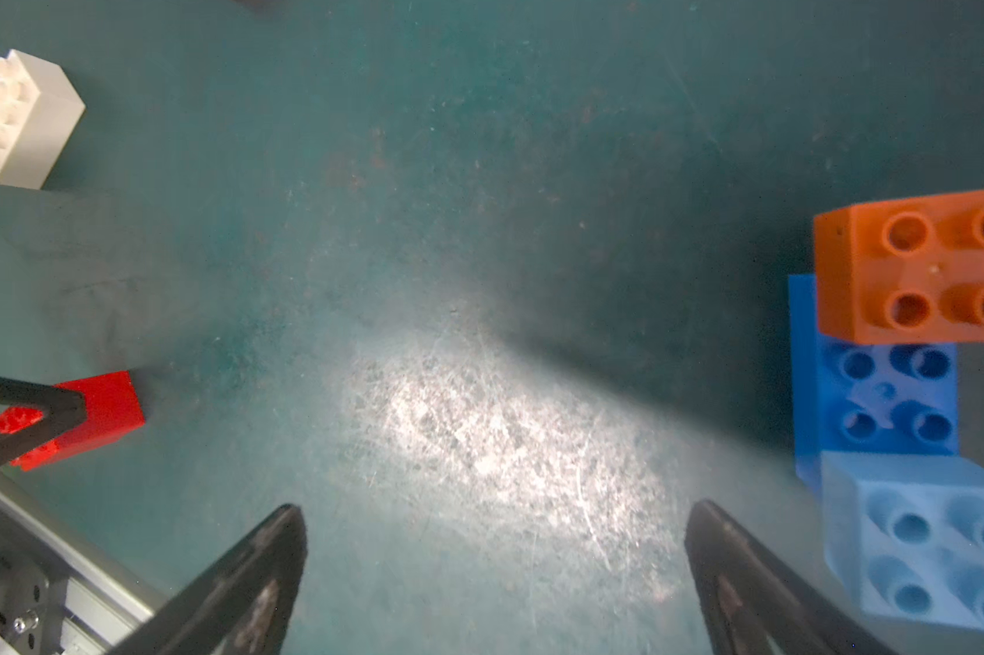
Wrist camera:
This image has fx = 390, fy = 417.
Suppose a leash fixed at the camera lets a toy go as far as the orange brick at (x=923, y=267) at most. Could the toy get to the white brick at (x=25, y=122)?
no
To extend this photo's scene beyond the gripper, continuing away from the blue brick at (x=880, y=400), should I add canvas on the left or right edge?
left
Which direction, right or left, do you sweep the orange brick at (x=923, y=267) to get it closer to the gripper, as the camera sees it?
left
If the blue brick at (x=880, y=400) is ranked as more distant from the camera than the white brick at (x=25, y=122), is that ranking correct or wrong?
wrong
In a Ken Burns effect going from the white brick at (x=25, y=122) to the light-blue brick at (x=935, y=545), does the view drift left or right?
right
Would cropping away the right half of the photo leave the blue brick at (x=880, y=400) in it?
no
